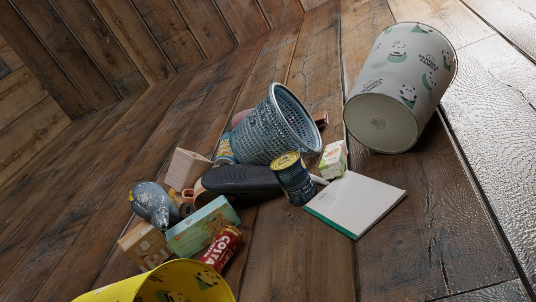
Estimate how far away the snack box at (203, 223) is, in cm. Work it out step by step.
Edge pixels: (171, 248), (233, 208)
Physical size ≈ 18.3 cm
Size in pixels = √((233 - 171)² + (248 - 208)²) = 74 px
Focal length ≈ 430 px
Depth = focal length · physical size / size in pixels = 430 · 18.3 / 74 = 106.3 cm
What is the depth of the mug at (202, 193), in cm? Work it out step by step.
Edge pixels: (181, 196), (219, 195)
Physical size ≈ 10.5 cm
Size in pixels = √((219 - 181)² + (196 - 195)²) = 38 px
Depth = focal length · physical size / size in pixels = 430 · 10.5 / 38 = 118.8 cm
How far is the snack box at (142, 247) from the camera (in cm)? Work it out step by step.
Edge pixels: (132, 229), (161, 263)
Physical size ≈ 11.5 cm
Size in pixels = √((161 - 132)² + (263 - 229)²) = 45 px
Depth = focal length · physical size / size in pixels = 430 · 11.5 / 45 = 109.9 cm
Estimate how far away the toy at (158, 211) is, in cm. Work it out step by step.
Edge pixels: (136, 184), (171, 227)
Physical size ≈ 14.5 cm
Size in pixels = √((171 - 136)² + (227 - 184)²) = 55 px
Depth = focal length · physical size / size in pixels = 430 · 14.5 / 55 = 113.4 cm
